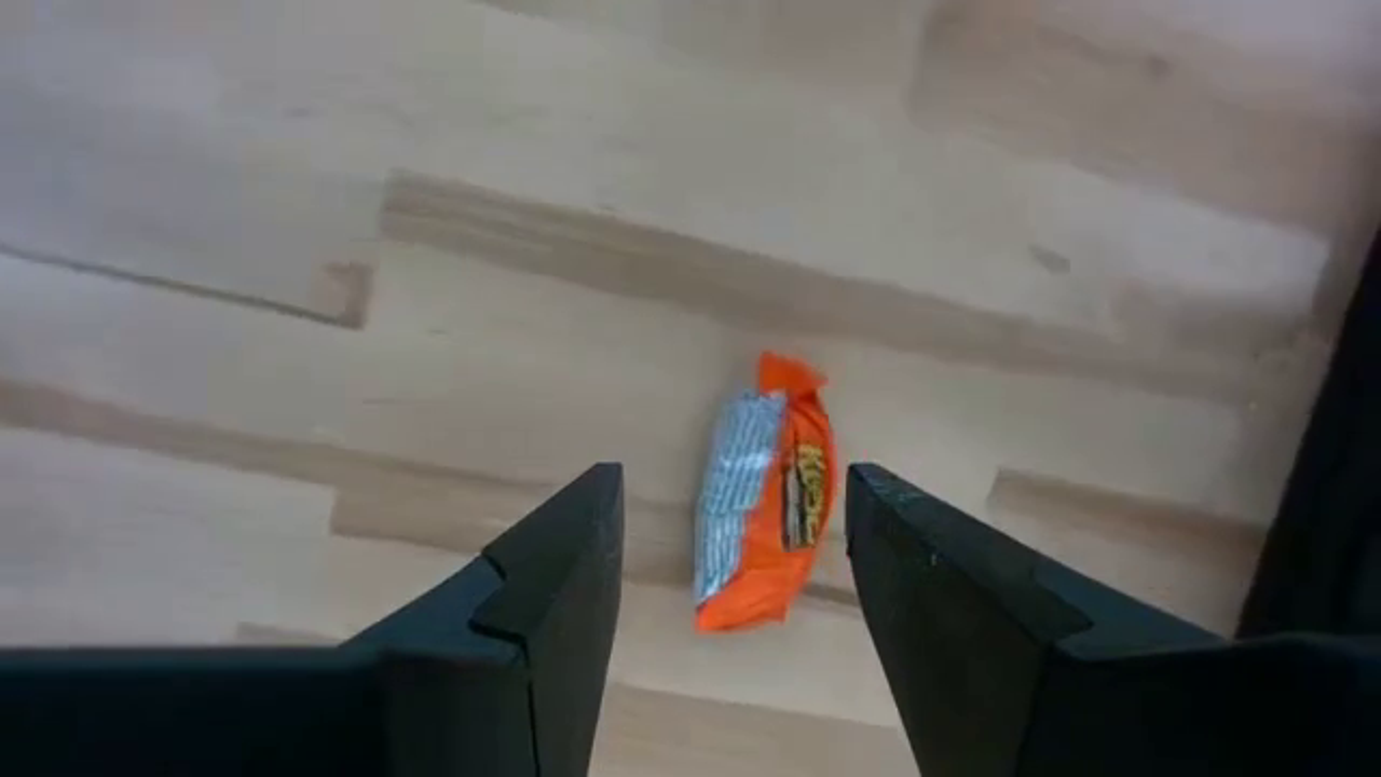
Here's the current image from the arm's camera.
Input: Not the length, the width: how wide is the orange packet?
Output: Around 37 millimetres
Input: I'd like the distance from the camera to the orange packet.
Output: Around 186 millimetres
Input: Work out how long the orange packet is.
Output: Around 74 millimetres
